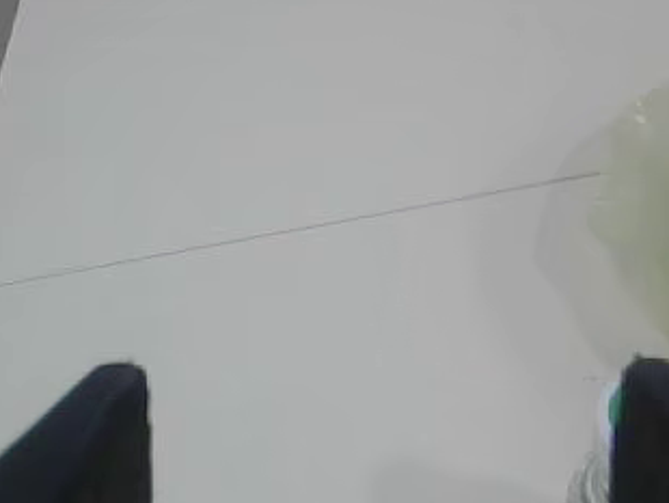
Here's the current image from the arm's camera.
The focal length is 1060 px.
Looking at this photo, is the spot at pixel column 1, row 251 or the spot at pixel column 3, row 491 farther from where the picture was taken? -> The spot at pixel column 1, row 251
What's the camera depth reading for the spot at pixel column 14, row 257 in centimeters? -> 65.2 centimetres
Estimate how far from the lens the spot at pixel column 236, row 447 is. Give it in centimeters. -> 52.7 centimetres
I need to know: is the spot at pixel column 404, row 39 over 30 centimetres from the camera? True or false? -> True
